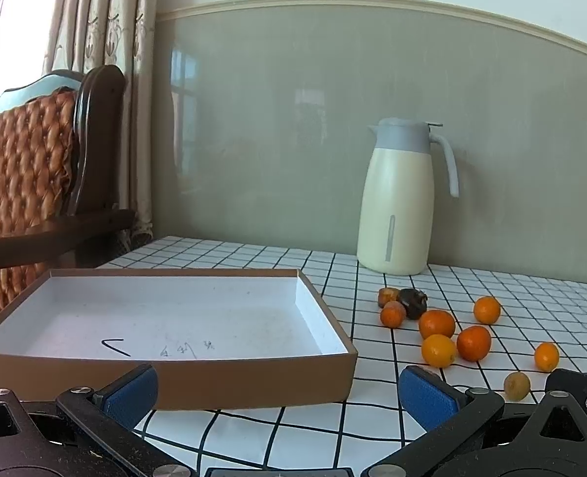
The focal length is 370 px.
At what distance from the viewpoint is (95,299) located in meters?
0.409

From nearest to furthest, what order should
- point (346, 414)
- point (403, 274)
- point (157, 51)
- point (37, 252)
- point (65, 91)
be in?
1. point (346, 414)
2. point (37, 252)
3. point (403, 274)
4. point (65, 91)
5. point (157, 51)

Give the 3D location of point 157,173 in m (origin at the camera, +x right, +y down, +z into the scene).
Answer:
(-0.317, -0.158, 0.817)

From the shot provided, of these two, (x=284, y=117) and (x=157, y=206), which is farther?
(x=157, y=206)

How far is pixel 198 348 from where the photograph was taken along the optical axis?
0.337 meters

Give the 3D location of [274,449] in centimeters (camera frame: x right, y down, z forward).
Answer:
(-1.2, 14.2, 21.9)

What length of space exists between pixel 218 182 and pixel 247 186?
6.9 centimetres

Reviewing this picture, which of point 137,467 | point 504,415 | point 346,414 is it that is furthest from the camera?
point 346,414

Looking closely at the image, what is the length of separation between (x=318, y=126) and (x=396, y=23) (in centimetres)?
29.0

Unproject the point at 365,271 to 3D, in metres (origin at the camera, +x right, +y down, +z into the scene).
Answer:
(0.126, 0.056, 0.634)

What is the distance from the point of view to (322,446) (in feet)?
0.732

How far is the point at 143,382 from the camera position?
112 millimetres

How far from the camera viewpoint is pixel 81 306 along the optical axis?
1.301 feet

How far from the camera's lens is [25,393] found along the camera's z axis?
214mm

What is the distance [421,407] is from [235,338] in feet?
0.905

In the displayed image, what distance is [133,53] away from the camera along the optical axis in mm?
724

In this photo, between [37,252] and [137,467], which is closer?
[137,467]

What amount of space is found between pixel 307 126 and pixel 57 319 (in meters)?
0.584

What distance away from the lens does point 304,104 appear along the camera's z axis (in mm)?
730

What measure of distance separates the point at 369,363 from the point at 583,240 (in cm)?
68.1

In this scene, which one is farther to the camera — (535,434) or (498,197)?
(498,197)

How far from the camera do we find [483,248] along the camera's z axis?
706mm

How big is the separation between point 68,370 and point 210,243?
0.545 m
